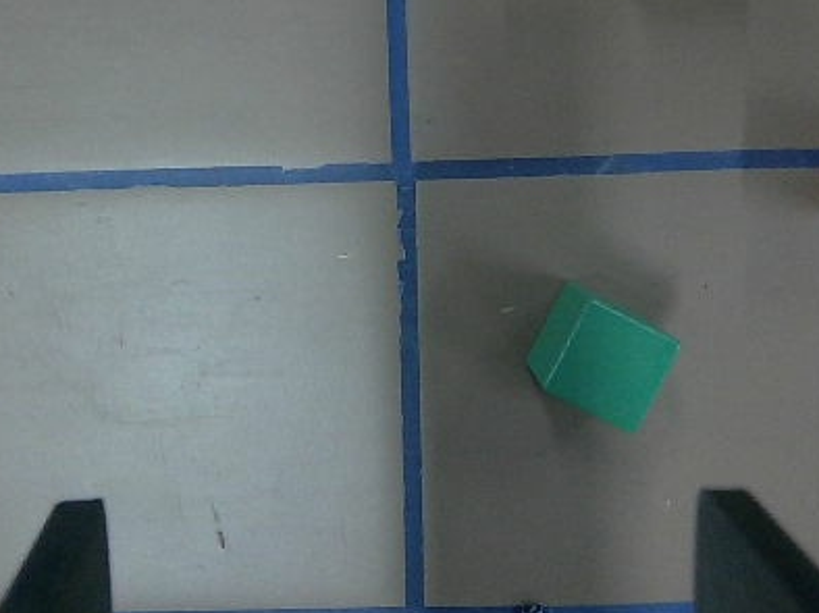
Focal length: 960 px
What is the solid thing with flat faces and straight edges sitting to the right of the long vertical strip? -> It is a cube-shaped block.
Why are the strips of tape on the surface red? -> The strips of tape on the surface are actually blue, not red.
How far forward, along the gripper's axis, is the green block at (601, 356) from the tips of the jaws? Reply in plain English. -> 0.287 m ahead.
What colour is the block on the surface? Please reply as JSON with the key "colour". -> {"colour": "green"}
